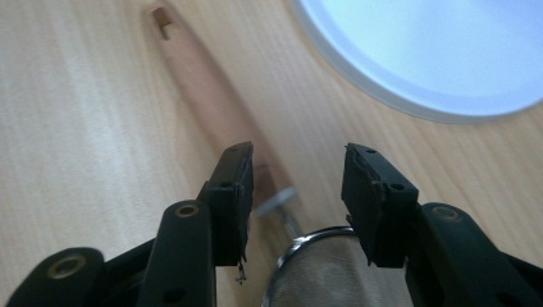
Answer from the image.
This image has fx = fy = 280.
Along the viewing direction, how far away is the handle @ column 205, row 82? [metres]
About 0.148 m
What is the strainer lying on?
A light wood-grain surface
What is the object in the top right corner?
It is a round, white, flat thing that looks like a plate or lid.
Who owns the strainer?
I can't tell from the photo who owns it.
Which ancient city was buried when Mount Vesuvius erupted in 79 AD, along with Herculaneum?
Pompeii
